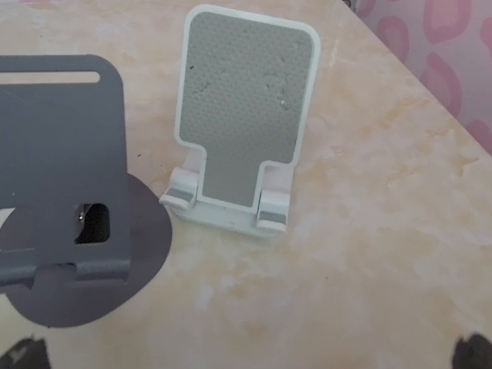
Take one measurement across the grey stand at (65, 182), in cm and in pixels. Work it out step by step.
Physical span: about 11.4 cm
Opposite edges: (62, 55), (69, 326)
Apparent span = sqrt((69 - 62)^2 + (326 - 55)^2) = 271 px
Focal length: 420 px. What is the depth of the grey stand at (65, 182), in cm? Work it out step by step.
Distance = focal length * physical span / apparent span = 420 * 11.4 / 271 = 17.7 cm
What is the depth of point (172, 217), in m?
0.230
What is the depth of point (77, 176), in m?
0.163
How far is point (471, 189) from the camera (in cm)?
26.6
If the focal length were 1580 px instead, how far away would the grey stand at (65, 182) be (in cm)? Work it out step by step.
Distance = focal length * physical span / apparent span = 1580 * 11.4 / 271 = 66.5 cm
